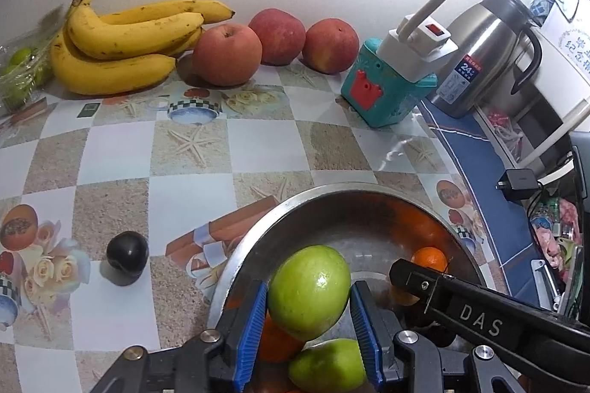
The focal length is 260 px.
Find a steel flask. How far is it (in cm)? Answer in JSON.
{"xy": [485, 57], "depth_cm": 30.0}
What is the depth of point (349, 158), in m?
0.252
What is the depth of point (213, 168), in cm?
19.8
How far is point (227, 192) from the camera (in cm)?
19.3
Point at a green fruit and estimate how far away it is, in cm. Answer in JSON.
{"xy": [308, 293], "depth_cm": 10.9}
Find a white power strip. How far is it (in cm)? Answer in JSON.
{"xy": [419, 49], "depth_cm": 18.1}
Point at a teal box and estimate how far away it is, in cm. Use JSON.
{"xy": [382, 92], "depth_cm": 25.1}
